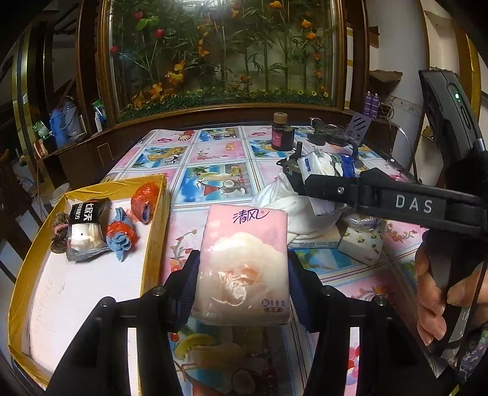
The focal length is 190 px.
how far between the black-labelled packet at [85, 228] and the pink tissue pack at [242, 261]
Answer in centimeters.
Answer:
~22.9 cm
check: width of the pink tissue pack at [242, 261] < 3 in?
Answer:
yes
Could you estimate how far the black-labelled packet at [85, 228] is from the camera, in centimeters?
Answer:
Roughly 18.6 cm from the viewpoint.
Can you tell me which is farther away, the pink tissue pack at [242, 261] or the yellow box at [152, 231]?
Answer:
I'd go with the yellow box.
